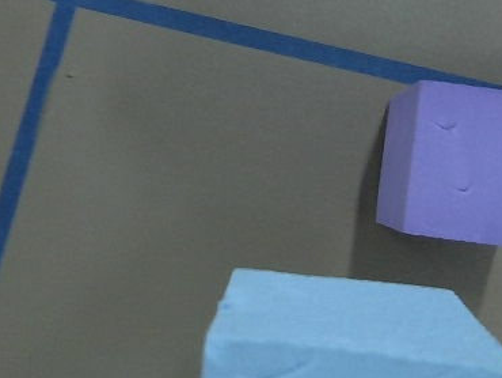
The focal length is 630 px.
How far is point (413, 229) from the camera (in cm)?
23.2
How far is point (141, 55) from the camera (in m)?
0.29
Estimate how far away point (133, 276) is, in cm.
28.4
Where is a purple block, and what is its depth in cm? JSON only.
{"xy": [475, 157], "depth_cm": 23.5}
